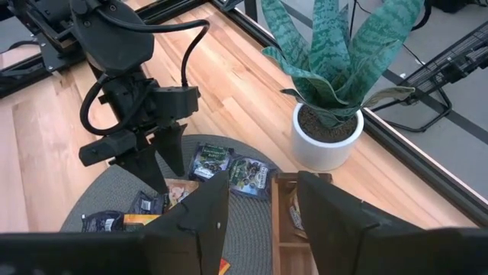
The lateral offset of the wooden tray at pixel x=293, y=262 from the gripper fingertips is 5.3 centimetres to the right.
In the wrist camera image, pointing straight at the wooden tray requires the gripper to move down.
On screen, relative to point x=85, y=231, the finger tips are higher.
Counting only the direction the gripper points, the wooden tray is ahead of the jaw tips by 13.5 centimetres.
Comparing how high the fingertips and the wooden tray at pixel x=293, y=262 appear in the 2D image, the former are higher.
